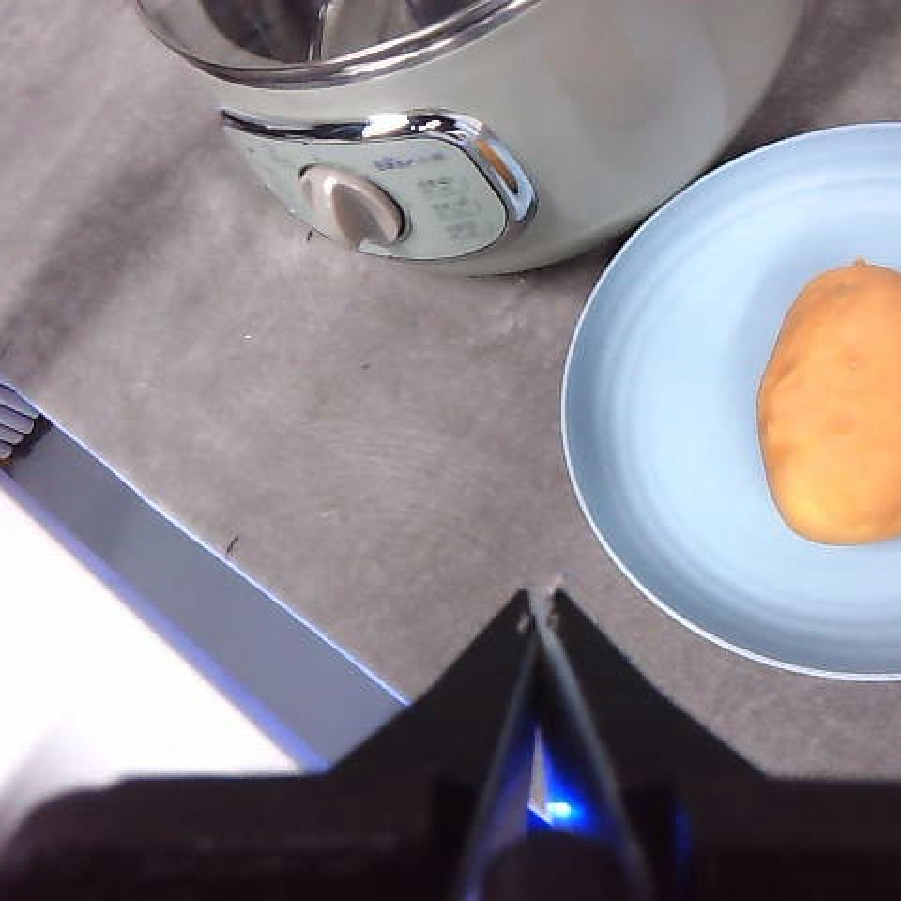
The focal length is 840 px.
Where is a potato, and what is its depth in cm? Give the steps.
Location: (866, 380)
Endpoints: (827, 541), (896, 272)
Size in the image = sqrt((896 - 827)**2 + (541 - 272)**2) = 278 px
Actual size ~ 8.7 cm
Depth = focal length * actual size / size in the image = 840 * 8.7 / 278 = 26.3 cm
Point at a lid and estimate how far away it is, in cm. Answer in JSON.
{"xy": [248, 42], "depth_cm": 32.0}
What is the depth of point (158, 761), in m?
0.362
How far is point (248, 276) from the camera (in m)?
0.437
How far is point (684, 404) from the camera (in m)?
0.325
